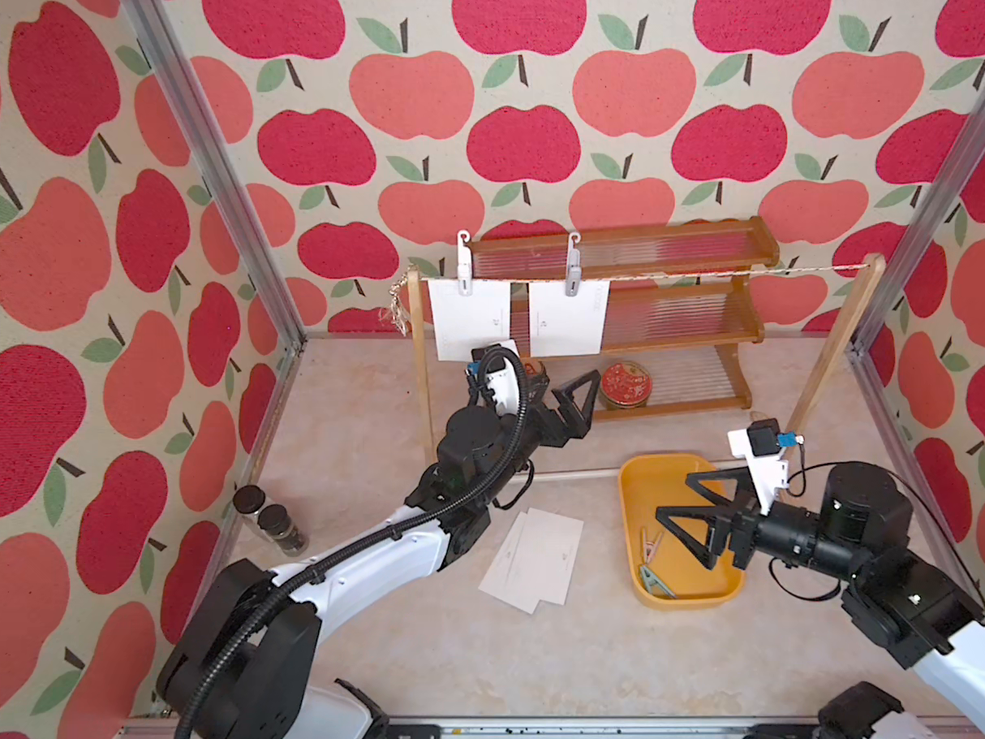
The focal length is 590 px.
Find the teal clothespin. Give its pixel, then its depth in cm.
(649, 580), 88.7 cm
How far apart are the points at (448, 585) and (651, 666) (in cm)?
31.9
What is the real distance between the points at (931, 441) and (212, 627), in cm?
111.8
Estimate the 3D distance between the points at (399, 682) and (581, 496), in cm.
39.2
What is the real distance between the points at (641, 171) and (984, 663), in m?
0.83
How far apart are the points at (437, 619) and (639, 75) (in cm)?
86.4
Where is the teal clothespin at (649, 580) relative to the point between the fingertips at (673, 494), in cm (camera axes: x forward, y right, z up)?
20.2, 0.7, -16.3
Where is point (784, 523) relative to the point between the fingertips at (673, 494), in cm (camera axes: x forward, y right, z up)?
-8.3, 9.4, -1.4
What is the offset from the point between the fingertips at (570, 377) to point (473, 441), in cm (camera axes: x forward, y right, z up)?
-17.6, -10.7, -7.0
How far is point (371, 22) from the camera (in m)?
0.83
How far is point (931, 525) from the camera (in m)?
0.99
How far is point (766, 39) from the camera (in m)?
0.86
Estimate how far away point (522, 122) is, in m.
0.95
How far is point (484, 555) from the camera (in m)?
0.93
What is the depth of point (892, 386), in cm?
117.8
